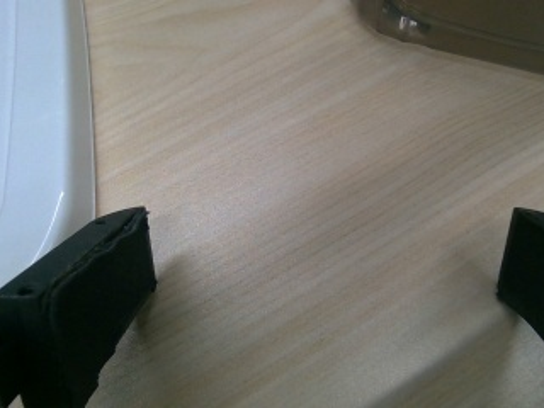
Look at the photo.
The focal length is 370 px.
Q1. Depth estimate for the point at 298,130, please. Use cm. No need to be exact. Format: JSON
A1. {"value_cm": 12}

Q2. Tell which is farther away: the point at 58,118 or the point at 22,260. Format: JSON
A2. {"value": "point at 58,118"}

Q3. Pick the nearer of the point at 28,92 and the point at 133,262. Format: JSON
A3. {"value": "point at 133,262"}

Q4. Guess how far the point at 177,87 is from the lens. Use cm. No need to be exact. Format: JSON
A4. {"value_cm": 13}

